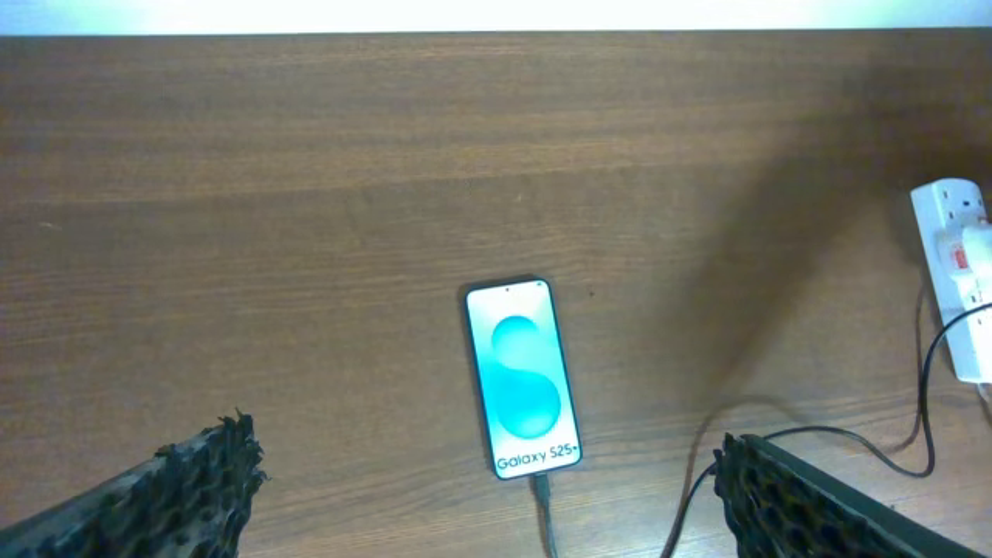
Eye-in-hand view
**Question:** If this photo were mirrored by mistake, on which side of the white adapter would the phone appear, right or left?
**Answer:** Right

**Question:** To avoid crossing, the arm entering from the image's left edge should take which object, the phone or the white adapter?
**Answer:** The phone

